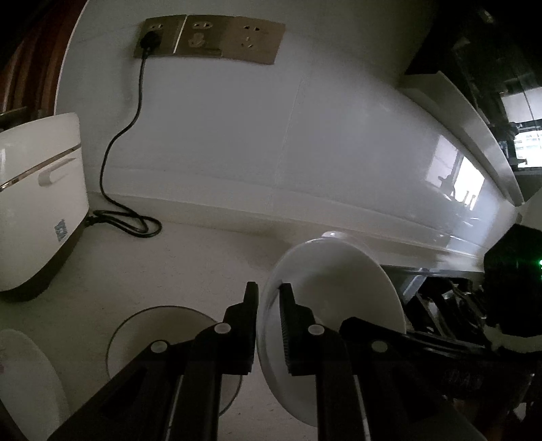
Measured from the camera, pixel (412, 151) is 14.1in away.
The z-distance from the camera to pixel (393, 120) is 12.7in.
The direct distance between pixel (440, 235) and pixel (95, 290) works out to 32.6in.
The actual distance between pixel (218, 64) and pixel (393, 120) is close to 13.5in.
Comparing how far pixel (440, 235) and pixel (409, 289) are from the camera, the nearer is pixel (409, 289).
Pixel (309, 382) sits 4.3in from the camera.
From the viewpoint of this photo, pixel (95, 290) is 7.7in away.
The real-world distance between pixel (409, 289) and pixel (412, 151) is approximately 11.7in.
